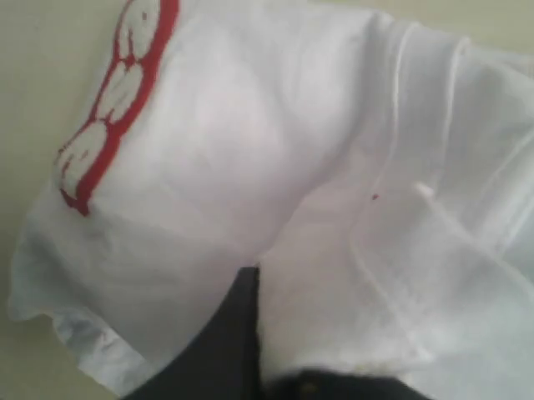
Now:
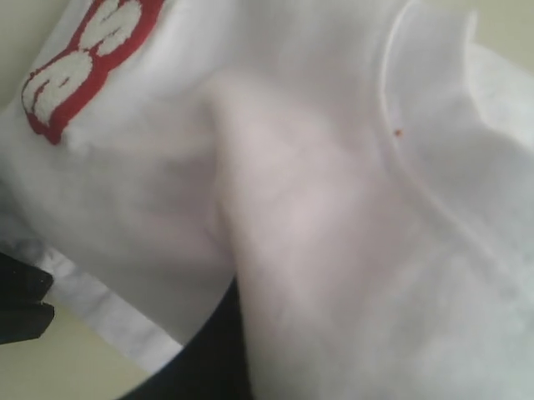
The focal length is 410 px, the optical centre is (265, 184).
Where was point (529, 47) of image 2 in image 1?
out of view
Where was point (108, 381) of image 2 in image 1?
out of view
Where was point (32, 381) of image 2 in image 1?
out of view
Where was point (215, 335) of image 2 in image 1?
on the gripper
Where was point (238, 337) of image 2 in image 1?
on the gripper
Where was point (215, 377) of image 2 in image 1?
on the gripper
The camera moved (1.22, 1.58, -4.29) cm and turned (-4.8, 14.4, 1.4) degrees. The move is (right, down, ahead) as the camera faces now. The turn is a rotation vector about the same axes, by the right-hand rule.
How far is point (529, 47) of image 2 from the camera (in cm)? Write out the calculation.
Match in image 1: out of view, so can't triangulate
Depth ~ 20.2 cm
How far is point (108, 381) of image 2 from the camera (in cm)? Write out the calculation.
Match in image 1: out of view, so can't triangulate
Depth ~ 23.8 cm
